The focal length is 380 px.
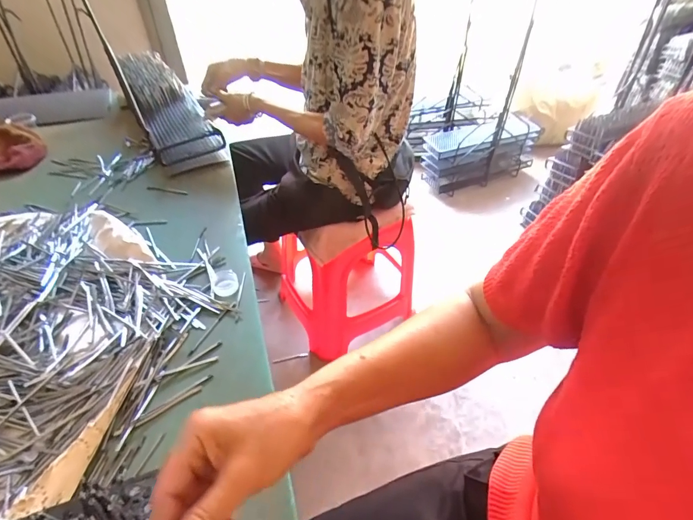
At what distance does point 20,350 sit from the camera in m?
0.498

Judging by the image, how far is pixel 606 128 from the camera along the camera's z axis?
138.2 centimetres

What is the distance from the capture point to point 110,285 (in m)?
0.599

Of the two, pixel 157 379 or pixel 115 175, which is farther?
pixel 115 175

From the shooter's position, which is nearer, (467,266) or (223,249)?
(223,249)

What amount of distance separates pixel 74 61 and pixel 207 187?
129.3 cm

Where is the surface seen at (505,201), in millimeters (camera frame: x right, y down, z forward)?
(884, -323, 2099)

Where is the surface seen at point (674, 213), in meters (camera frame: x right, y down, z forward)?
(0.171, -0.024, 0.197)

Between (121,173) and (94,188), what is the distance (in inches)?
3.04

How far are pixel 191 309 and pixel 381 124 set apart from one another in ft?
1.767

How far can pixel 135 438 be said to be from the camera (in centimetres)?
44.1

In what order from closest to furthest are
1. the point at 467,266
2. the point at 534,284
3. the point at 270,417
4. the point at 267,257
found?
the point at 270,417 → the point at 534,284 → the point at 267,257 → the point at 467,266

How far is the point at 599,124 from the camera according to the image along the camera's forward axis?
4.557ft

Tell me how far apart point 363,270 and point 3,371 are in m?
1.149

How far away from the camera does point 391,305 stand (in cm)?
121.8

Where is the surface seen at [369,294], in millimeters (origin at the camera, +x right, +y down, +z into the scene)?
(86, 130, 1433)

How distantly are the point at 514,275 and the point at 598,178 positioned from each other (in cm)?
9.8

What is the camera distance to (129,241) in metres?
0.648

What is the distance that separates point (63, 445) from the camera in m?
0.424

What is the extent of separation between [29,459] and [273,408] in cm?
35.6

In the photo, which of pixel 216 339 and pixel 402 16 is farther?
pixel 402 16

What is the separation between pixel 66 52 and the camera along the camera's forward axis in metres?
1.552

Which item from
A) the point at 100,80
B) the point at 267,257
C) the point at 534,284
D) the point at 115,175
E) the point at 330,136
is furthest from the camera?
the point at 100,80
